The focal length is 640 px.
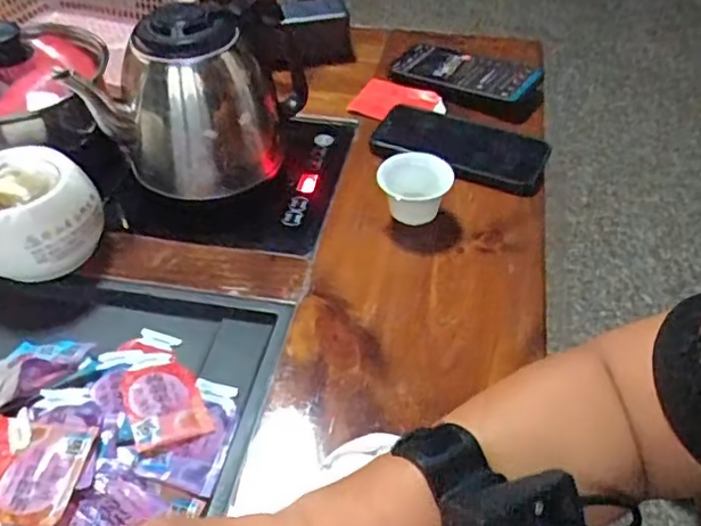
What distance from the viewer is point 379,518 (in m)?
0.292

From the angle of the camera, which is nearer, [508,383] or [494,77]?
[508,383]

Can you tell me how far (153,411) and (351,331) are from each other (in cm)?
14.3

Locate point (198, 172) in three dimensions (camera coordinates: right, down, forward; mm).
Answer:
(-131, -78, 562)

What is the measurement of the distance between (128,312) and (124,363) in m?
0.059

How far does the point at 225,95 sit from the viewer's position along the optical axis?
55.2 cm

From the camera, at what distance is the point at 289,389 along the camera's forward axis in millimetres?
439

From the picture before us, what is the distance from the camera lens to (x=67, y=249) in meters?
0.496

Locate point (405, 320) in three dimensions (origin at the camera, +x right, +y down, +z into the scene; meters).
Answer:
(0.042, 0.043, 0.481)

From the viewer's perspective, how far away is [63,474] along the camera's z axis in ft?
1.223

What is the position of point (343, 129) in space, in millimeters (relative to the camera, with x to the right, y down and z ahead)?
(-7, -139, 672)

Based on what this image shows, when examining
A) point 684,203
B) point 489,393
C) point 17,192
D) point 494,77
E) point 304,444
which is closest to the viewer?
point 489,393

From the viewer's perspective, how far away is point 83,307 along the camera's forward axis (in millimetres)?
505

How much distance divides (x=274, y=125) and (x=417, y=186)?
0.512 ft

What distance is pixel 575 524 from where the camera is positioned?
29.5 centimetres

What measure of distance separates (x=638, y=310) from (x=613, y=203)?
18.12 inches

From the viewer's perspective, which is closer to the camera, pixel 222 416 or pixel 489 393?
pixel 489 393

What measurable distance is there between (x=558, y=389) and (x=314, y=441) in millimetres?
153

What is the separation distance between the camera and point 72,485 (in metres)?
0.371

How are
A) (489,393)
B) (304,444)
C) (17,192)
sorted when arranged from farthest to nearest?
(17,192), (304,444), (489,393)

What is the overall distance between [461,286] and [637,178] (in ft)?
5.502

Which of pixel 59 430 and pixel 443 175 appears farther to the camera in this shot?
pixel 443 175

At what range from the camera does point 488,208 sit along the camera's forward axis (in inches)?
22.68
